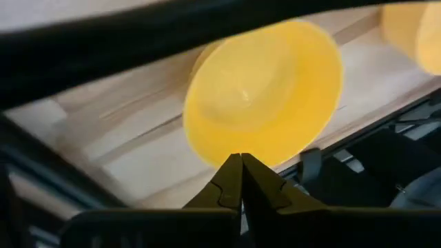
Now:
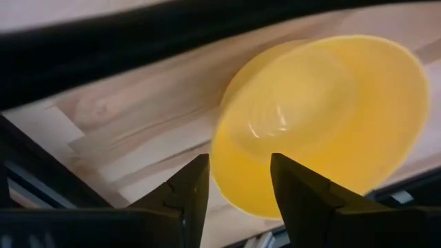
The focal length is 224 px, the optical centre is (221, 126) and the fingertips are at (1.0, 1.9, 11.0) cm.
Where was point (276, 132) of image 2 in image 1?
[241, 105]
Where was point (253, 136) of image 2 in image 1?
[220, 110]
